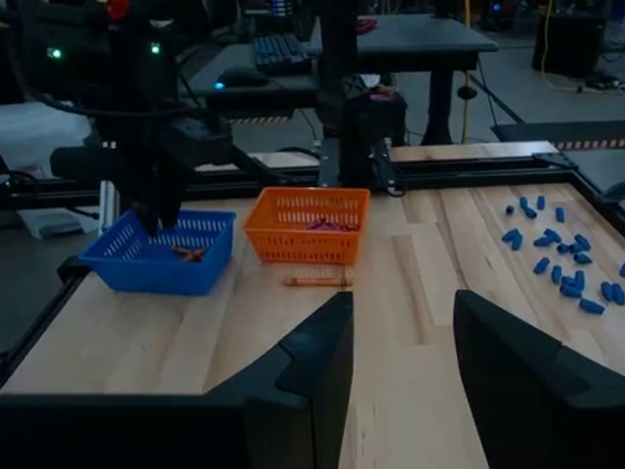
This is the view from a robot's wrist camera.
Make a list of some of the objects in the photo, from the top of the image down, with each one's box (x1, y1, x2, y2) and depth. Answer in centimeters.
1. black keyboard: [253, 34, 311, 76]; 114.1 cm
2. black computer mouse: [215, 66, 270, 89]; 103.3 cm
3. orange plastic basket: [243, 188, 370, 264]; 59.9 cm
4. blue plastic basket: [79, 210, 236, 296]; 53.9 cm

